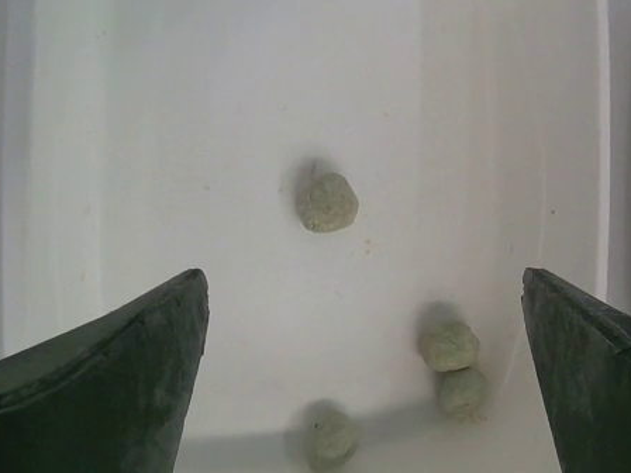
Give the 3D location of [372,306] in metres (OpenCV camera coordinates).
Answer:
(0.034, 0.041, 0.327)

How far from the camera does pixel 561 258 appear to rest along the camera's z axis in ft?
1.002

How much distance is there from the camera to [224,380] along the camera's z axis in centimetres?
30.2

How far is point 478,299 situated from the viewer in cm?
34.6

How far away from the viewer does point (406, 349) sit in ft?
1.100

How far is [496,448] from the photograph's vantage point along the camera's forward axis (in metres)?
0.324

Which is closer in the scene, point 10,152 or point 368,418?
point 10,152

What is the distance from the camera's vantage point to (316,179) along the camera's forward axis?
311 millimetres

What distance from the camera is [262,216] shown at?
303 mm

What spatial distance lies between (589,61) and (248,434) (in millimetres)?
276

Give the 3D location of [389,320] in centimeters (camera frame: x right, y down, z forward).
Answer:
(4.5, 5.0, 33.1)

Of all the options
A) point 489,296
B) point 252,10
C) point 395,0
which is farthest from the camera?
point 489,296

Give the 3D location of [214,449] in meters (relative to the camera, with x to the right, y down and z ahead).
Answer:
(-0.053, 0.113, 0.302)

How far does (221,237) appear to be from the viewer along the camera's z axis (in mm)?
297

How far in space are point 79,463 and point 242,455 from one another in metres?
0.232

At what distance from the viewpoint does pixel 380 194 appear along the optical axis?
1.064 feet

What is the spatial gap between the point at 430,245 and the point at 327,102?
10.8cm

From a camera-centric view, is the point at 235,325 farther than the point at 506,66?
No

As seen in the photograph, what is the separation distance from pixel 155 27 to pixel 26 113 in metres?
0.106

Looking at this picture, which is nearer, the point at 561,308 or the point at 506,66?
the point at 561,308

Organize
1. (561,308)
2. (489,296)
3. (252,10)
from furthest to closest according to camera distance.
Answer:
(489,296) > (252,10) > (561,308)

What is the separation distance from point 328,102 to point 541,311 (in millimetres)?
210

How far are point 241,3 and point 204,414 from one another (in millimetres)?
219
